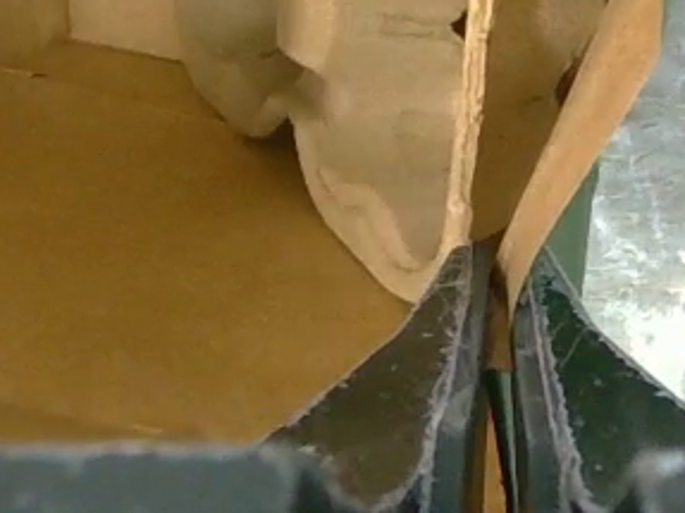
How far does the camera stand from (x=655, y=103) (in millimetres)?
374

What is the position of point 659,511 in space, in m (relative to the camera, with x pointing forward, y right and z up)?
(0.034, 0.011, -0.008)

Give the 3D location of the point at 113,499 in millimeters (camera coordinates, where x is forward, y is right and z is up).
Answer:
(36, -7, -8)

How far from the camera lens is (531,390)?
0.094 metres

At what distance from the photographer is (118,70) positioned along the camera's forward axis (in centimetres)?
37.2

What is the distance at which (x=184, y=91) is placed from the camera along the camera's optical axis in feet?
1.202

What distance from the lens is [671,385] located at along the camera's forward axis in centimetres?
37.9

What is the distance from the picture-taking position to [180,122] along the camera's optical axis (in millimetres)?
344

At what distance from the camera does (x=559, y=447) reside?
0.261ft

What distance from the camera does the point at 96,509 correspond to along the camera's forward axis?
0.036m

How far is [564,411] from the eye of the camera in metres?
0.087
